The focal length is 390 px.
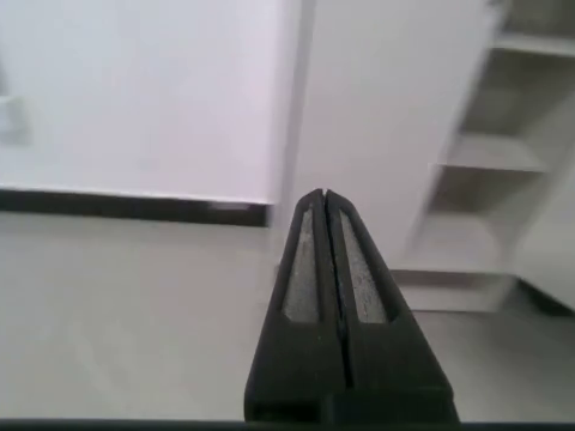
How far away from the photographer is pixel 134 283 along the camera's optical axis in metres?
0.916

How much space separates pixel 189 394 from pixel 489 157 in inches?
30.32

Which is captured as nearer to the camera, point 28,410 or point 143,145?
point 28,410

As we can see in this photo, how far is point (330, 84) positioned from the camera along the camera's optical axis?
58.1 cm

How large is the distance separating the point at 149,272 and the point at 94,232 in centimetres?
20.4

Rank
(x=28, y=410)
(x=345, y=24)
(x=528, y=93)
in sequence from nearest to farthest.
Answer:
(x=345, y=24) → (x=28, y=410) → (x=528, y=93)

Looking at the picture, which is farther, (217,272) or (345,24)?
(217,272)

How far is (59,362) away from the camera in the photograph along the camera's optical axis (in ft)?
2.499

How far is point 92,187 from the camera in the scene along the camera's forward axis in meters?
0.993

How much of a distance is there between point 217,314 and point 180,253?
20.6 centimetres

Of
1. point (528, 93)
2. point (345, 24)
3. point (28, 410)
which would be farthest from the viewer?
point (528, 93)

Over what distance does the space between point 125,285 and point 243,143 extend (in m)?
0.440

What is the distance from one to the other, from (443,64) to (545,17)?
1.419ft

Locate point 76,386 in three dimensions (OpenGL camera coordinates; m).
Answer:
(-0.405, -0.327, -0.732)

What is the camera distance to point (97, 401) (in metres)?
0.716

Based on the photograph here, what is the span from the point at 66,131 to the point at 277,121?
493 millimetres

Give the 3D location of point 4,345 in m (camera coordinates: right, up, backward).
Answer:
(-0.573, -0.263, -0.772)

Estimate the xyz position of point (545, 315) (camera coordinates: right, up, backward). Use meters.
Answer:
(0.682, -0.265, -1.003)

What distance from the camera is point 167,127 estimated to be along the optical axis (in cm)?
91.3

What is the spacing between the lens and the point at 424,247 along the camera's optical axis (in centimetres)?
90.5

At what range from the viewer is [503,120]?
913 millimetres

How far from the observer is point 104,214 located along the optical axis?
1.028 m

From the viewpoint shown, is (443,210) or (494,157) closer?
(494,157)
